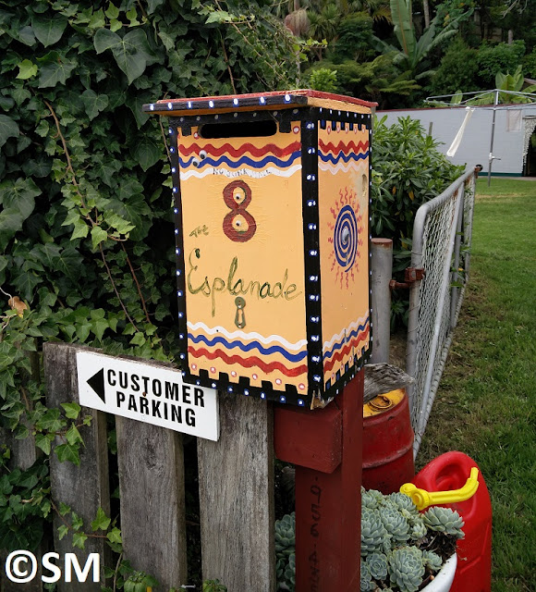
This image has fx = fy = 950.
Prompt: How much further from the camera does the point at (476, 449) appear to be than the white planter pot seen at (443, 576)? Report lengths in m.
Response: The gap is 1.15 meters.

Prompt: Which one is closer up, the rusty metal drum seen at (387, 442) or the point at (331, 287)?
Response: Going with the point at (331, 287).

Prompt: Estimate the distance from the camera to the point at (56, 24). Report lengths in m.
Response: Estimated at 2.07 meters.

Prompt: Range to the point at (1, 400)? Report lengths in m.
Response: Approximately 2.12 meters.

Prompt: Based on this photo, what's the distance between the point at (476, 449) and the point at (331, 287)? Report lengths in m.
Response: They're about 1.66 meters apart.

